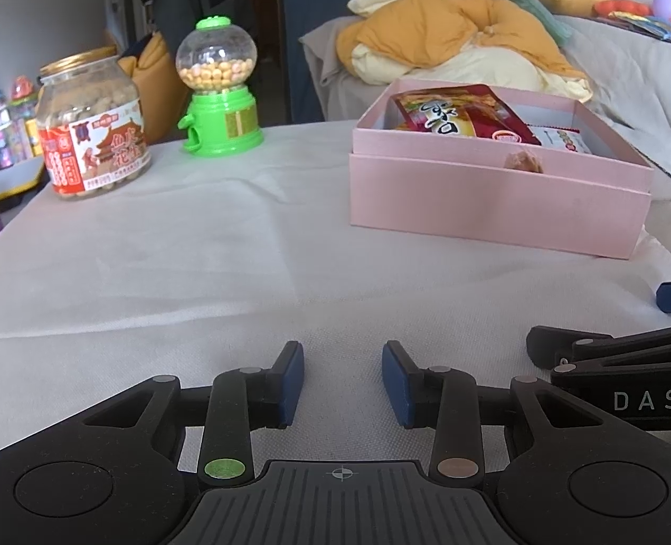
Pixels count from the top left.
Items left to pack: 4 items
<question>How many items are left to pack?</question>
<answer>4 items</answer>
<question>Need depth of the bag located at (461,114) from the camera. Roughly is fine.</question>
<answer>27 centimeters.</answer>
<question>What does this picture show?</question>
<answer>A black two-fingered gripper faces a table with a pale cloth, holding a jar, a green gumball-style dispenser and a pink box of snack packets, with bedding behind it.</answer>
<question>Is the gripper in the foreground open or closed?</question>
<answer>The gripper is open.</answer>
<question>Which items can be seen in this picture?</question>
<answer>Gripper, plastic jar, green candy dispenser, pink box, snack packets, tablecloth, bedding</answer>
